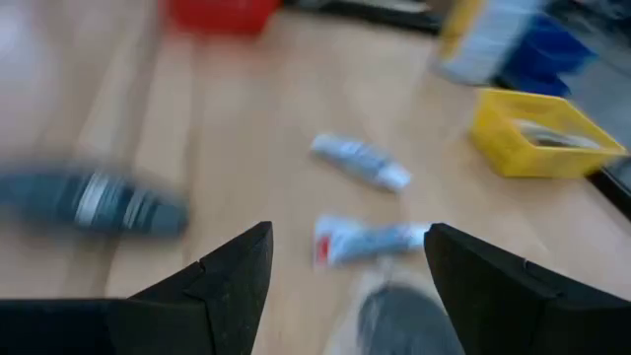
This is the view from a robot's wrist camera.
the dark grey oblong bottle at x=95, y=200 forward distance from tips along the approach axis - 3.0 inches.
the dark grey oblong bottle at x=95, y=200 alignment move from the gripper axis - 5.6 inches to the left; 0.9 inches down.
